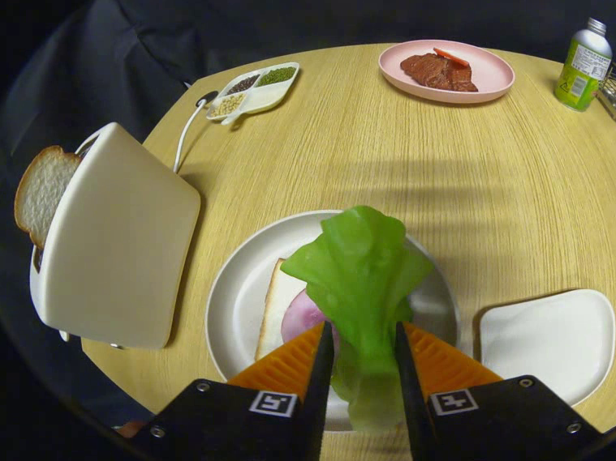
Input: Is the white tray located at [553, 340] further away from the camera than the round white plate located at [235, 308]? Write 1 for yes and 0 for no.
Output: 0
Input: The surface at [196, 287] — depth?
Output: 26.6 cm
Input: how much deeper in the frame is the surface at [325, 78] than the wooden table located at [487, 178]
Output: 16.7 cm
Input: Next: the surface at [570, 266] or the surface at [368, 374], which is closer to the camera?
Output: the surface at [368, 374]
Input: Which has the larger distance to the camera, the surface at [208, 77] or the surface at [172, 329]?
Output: the surface at [208, 77]
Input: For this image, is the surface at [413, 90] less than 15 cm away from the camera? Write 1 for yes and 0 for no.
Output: 0
